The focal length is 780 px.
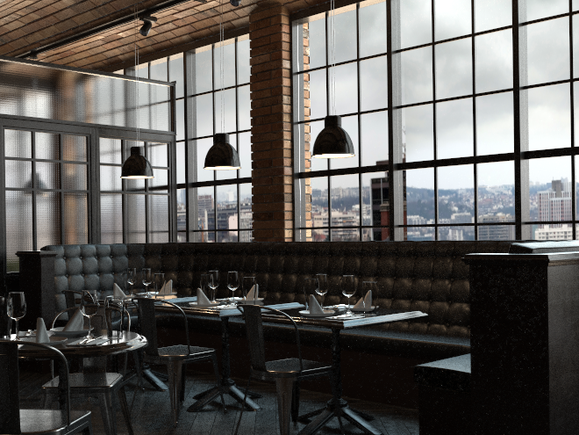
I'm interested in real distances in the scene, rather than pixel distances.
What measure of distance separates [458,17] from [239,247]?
9.72ft

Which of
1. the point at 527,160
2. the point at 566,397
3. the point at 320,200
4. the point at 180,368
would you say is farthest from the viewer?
the point at 320,200

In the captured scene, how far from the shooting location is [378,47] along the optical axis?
23.8ft

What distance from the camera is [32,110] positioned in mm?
7847

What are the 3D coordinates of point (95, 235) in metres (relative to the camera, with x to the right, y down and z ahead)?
(-2.08, 0.20, 8.30)

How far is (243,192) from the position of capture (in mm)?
8520

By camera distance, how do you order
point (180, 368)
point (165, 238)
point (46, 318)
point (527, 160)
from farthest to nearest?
point (165, 238) > point (46, 318) > point (527, 160) > point (180, 368)

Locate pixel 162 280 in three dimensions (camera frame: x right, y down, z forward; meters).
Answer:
(-1.05, 0.52, 6.39)

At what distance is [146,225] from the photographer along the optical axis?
28.9 feet

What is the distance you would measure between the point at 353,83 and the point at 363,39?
16.3 inches

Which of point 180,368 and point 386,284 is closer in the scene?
point 180,368

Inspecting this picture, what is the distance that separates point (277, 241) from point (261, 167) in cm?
79

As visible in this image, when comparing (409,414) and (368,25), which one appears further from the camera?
(368,25)

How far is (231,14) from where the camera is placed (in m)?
8.30

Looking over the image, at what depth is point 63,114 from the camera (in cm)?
810

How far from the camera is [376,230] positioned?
7255 millimetres

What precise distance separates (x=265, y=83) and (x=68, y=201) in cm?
239

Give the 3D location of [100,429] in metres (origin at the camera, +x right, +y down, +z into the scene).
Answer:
(-1.25, 1.40, 5.11)

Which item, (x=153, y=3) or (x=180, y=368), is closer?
(x=180, y=368)

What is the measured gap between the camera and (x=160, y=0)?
7.40 m

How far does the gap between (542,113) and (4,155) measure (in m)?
4.99

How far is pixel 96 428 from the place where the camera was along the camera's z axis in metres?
5.13

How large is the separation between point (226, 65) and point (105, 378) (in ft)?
16.5
